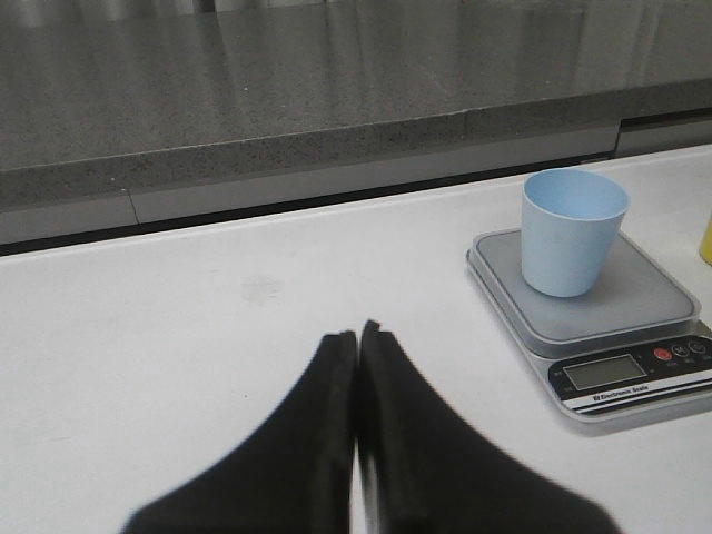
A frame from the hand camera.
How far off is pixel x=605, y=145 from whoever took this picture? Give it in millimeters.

708 mm

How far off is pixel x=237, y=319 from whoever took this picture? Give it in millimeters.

489 mm

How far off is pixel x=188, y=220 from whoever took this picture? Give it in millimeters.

621 mm

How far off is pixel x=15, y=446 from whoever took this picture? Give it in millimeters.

390 mm

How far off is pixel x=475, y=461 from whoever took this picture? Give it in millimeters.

70 mm

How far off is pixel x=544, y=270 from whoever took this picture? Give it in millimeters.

435 mm

